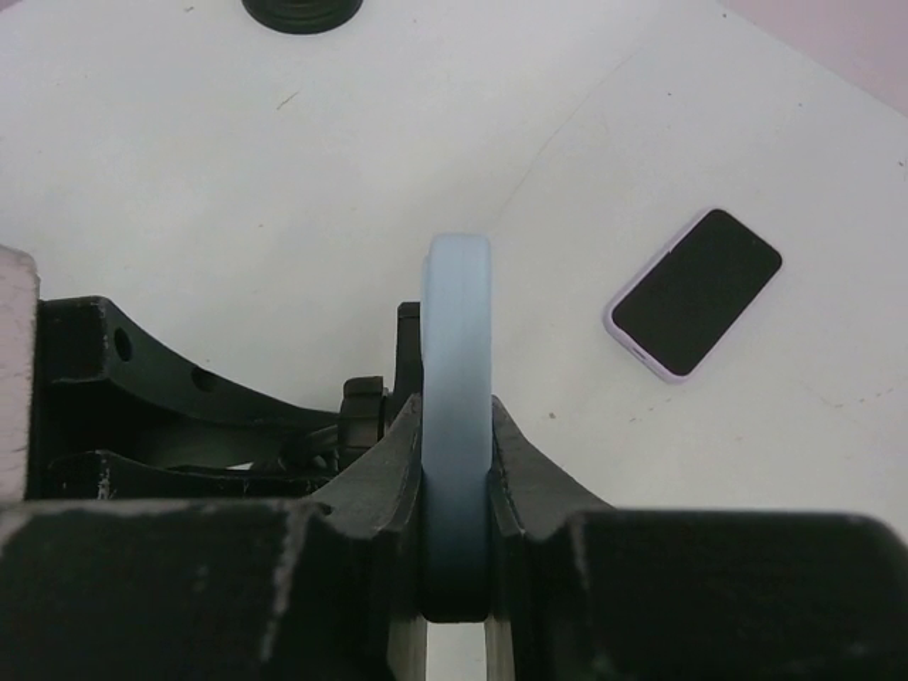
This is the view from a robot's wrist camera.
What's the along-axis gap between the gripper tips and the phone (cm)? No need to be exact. 20 cm.
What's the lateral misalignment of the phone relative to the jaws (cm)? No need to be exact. 16 cm right.
